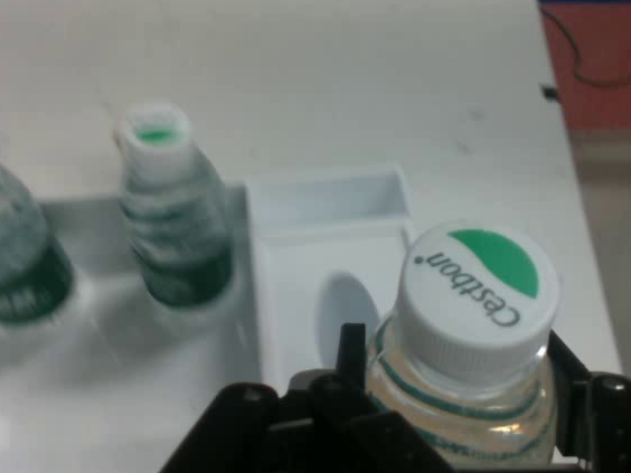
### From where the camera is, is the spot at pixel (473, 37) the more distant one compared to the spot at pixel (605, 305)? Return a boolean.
True

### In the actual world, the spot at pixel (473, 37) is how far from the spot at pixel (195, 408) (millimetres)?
About 417mm.

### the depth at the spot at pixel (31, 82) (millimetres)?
About 586mm.

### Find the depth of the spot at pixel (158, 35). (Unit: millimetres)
About 620mm.

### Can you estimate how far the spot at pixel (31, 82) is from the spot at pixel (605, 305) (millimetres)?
About 497mm.

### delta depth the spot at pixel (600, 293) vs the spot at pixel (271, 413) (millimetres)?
About 370mm.

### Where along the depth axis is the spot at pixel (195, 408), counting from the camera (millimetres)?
About 448mm.

